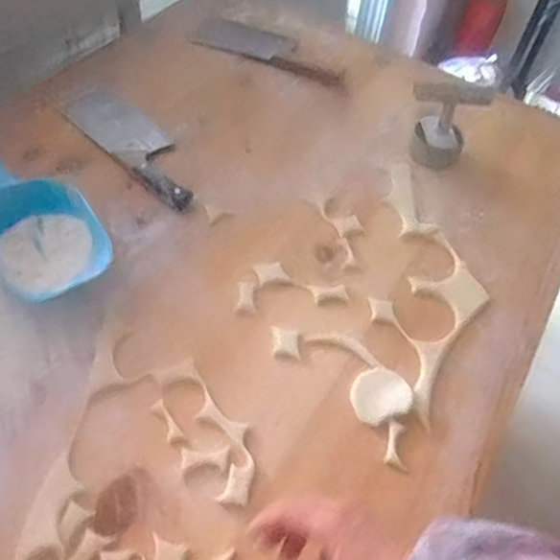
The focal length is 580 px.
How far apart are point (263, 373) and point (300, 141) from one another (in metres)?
0.39

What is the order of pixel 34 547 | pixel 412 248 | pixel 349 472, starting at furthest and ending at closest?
1. pixel 412 248
2. pixel 349 472
3. pixel 34 547

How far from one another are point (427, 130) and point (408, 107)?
11.4cm

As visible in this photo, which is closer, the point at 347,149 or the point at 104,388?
the point at 104,388

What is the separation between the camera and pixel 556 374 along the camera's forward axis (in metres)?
1.74

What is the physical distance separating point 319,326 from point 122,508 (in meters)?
0.27

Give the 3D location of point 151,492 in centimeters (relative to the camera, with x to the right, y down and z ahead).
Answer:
(-11.4, 19.0, 52.1)

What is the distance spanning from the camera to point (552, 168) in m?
0.86

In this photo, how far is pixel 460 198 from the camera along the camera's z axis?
0.80 metres

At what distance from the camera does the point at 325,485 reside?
21.28 inches

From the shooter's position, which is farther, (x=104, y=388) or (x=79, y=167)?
(x=79, y=167)

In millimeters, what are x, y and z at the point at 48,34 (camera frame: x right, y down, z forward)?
(-384, -408, 965)

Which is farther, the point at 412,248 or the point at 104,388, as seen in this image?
the point at 412,248

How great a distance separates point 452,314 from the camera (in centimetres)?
67.6

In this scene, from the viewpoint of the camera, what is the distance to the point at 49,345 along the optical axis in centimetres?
60.3

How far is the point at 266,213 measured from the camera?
2.458ft

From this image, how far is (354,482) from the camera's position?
0.54 metres

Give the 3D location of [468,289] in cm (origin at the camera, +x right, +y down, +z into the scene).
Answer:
(22.7, 1.1, 70.2)

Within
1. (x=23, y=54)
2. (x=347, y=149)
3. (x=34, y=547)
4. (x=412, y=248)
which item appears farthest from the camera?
(x=23, y=54)

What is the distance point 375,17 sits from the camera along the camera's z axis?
2060 mm

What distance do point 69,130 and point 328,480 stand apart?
23.19 inches

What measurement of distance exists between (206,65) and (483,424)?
68.7 centimetres

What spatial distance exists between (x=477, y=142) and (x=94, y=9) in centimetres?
69.4
